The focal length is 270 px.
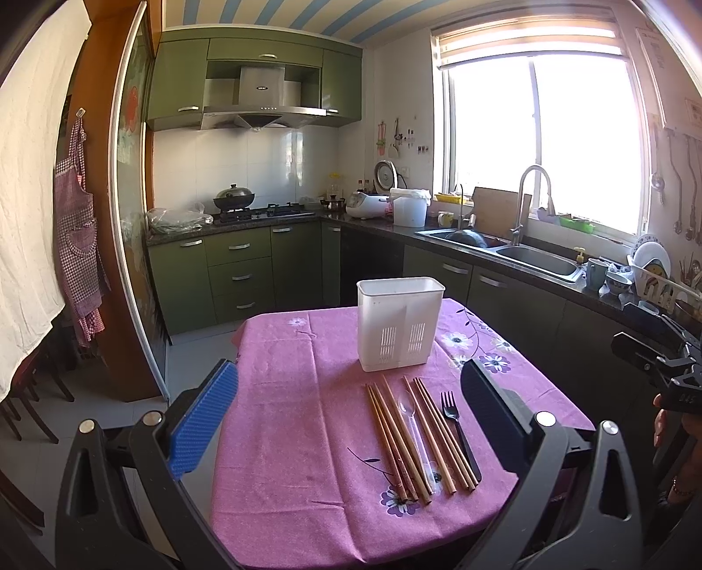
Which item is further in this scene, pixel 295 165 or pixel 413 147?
pixel 295 165

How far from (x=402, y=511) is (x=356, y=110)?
2484 mm

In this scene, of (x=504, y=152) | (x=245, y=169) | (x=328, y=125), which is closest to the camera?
(x=504, y=152)

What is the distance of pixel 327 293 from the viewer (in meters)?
2.141

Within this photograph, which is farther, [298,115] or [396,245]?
[298,115]

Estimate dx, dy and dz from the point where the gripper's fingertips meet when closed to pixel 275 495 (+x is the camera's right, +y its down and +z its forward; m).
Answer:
(-0.086, 0.211, 0.110)

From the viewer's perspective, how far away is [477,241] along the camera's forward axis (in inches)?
46.07

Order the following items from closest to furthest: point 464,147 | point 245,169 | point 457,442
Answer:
point 457,442 < point 464,147 < point 245,169

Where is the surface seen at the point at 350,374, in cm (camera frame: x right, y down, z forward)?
(0.4, 15.6, 46.6)

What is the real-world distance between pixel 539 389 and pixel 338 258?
1.587 metres

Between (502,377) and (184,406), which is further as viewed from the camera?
(502,377)

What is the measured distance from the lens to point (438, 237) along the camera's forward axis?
128.3cm

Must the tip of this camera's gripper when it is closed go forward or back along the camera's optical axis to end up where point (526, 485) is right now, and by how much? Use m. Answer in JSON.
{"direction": "back", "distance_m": 0.089}

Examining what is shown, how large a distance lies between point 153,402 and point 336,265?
1.509 m

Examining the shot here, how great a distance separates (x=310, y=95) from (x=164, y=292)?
6.343ft

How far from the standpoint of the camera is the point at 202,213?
162.4 cm

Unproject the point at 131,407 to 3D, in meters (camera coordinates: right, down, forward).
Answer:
(-1.211, 0.675, 1.028)

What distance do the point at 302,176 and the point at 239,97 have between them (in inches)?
38.32

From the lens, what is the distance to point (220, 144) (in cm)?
182.5

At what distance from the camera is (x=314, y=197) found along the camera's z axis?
243.9 cm

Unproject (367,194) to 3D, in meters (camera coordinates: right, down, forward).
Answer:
(0.125, -0.596, 1.671)

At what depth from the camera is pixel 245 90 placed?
1.507 m

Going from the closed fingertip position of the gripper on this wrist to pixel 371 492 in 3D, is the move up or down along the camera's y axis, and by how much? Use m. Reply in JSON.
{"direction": "down", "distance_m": 0.209}

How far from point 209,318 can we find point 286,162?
58.58 inches

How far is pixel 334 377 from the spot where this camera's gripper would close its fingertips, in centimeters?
35.1

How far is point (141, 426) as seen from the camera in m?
0.058

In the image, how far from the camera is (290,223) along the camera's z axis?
1849mm
